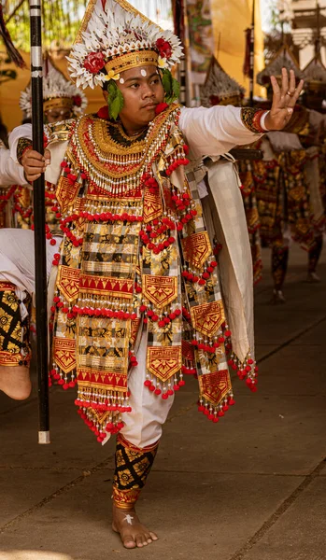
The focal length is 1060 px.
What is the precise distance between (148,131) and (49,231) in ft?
1.90

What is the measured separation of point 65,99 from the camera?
7.23 m

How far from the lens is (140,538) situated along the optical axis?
3.65m

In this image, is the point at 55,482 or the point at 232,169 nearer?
the point at 232,169

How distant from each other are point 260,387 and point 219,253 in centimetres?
238

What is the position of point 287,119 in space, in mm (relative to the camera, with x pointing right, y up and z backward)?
(380, 490, -3238)

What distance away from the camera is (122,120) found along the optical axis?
3.75 meters

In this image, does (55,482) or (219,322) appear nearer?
(219,322)

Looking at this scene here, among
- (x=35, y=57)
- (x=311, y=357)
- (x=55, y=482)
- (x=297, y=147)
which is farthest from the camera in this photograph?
(x=297, y=147)

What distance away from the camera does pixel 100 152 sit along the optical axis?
12.0 ft

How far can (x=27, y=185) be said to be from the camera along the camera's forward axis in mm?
3877

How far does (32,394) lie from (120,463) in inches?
99.0

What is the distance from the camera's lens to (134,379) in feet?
11.9

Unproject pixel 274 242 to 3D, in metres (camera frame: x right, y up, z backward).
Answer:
(1.00, 0.34, -9.54)

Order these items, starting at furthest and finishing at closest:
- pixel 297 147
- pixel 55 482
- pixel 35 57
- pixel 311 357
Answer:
pixel 297 147 → pixel 311 357 → pixel 55 482 → pixel 35 57

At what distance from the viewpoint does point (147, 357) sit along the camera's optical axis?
3.60m

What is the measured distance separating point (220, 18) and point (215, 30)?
0.44m

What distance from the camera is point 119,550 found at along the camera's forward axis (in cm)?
361

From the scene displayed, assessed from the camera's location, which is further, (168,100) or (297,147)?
(297,147)

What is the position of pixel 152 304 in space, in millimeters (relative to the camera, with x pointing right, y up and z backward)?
(-35, -84, -3586)

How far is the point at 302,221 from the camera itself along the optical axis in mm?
9836

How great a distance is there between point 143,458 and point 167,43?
145 centimetres

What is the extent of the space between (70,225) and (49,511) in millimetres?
1110
